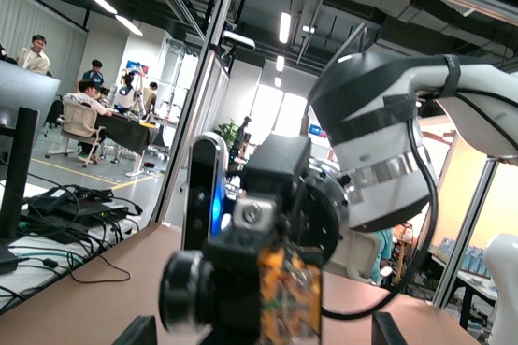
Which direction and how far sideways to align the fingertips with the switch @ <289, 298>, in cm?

1.0 cm right.

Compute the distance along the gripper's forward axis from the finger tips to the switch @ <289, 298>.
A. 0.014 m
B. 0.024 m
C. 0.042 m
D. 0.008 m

B.

